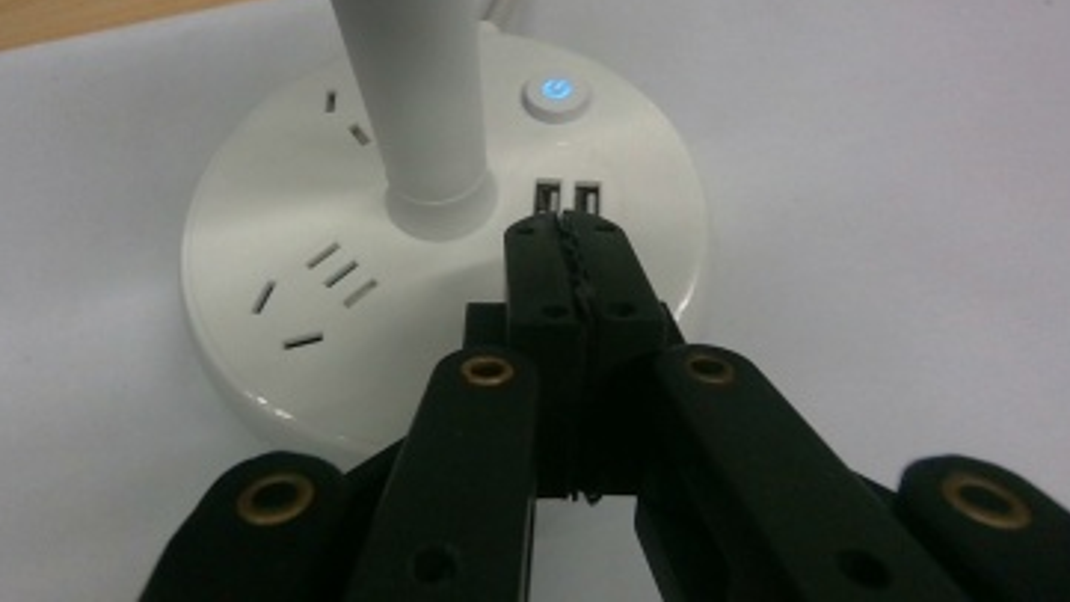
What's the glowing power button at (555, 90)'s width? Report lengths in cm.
Just about 1.6 centimeters.
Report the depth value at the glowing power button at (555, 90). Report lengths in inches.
About 6.2 inches from the camera.
